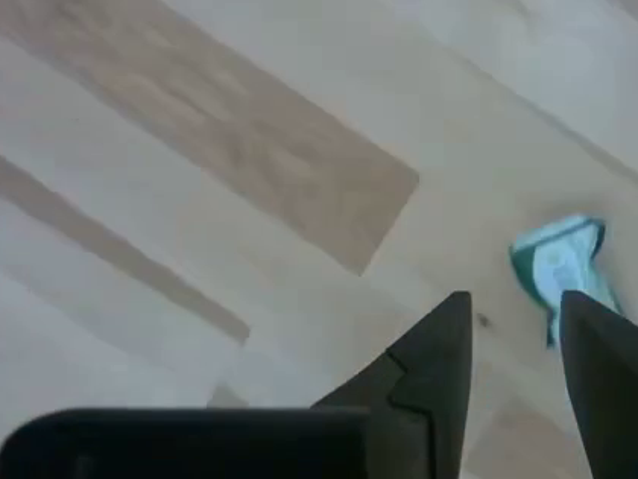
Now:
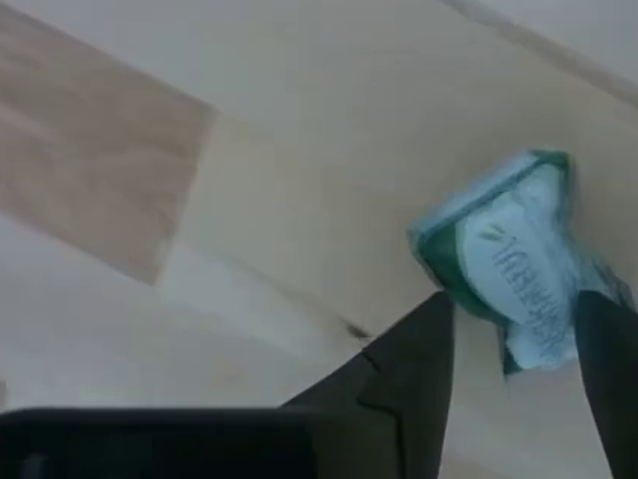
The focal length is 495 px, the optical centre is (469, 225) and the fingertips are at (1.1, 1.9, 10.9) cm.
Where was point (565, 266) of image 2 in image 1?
[590, 282]
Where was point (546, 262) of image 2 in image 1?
[580, 278]
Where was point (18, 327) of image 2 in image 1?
[271, 293]
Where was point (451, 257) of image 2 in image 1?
[528, 268]
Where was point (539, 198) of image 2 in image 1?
[584, 242]
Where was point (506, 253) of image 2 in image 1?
[560, 269]
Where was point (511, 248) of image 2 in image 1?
[563, 267]
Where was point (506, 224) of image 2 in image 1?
[562, 253]
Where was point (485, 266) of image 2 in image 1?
[546, 276]
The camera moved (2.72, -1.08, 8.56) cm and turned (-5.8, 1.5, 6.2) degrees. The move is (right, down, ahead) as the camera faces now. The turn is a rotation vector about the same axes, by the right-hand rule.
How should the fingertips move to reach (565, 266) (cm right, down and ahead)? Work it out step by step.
Same point in image 1: (590, 282)
Lens distortion: small
Corrected for the turn = (590, 282) rotated by (5.8, -1.5, -6.2) degrees = (578, 219)
Disparity in y = 219 - 266 = -47 px
Pixels from centre = 219 - 225 = -6 px
Depth = (focal length * move down - pixels from centre * move ahead) / disparity = (495 * (-1.08) - (-6) * 8.56) / (-47) = (-534.6 - (-51.36)) / (-47) = -483.24 / (-47) = 10.3 cm
Right of the camera = (x - centre x) * depth / focal length = (565 - 469) * 10.3 / 495 = 2.0 cm
Down from the camera = (y - centre y) * depth / focal length = (266 - 225) * 10.3 / 495 = 0.9 cm
Offset = (right, down, depth) - fingertips = (2.0, 0.9, 10.3) - (1.1, 1.9, 10.9) = (0.9, -1.0, -0.6) cm
If I closed now, would that point be between the fingertips? maybe
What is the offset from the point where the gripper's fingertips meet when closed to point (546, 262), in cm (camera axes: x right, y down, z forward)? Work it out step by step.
Same point in image 1: (580, 278)
Lens distortion: small
Corrected for the turn = (580, 278) rotated by (5.8, -1.5, -6.2) degrees = (568, 216)
Disparity in y = 216 - 262 = -46 px
Pixels from centre = 216 - 225 = -9 px
Depth = (focal length * move down - pixels from centre * move ahead) / disparity = (495 * (-1.08) - (-9) * 8.56) / (-46) = (-534.6 - (-77.04)) / (-46) = -457.56 / (-46) = 9.9 cm
Right of the camera = (x - centre x) * depth / focal length = (546 - 469) * 9.9 / 495 = 1.5 cm
Down from the camera = (y - centre y) * depth / focal length = (262 - 225) * 9.9 / 495 = 0.7 cm
Offset = (right, down, depth) - fingertips = (1.5, 0.7, 9.9) - (1.1, 1.9, 10.9) = (0.4, -1.2, -1.0) cm
If I closed now, would that point be between the fingertips? maybe
